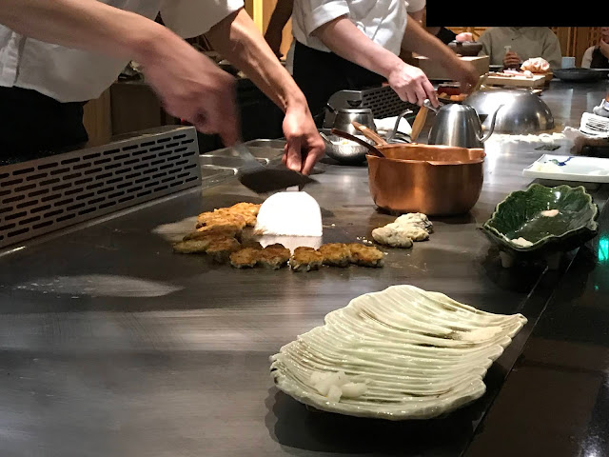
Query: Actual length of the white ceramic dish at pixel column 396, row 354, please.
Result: around 0.9 feet
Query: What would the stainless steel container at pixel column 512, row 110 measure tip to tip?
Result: I make the stainless steel container at pixel column 512, row 110 about 0.7 feet.
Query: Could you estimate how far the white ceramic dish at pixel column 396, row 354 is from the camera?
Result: Around 4.0 feet.
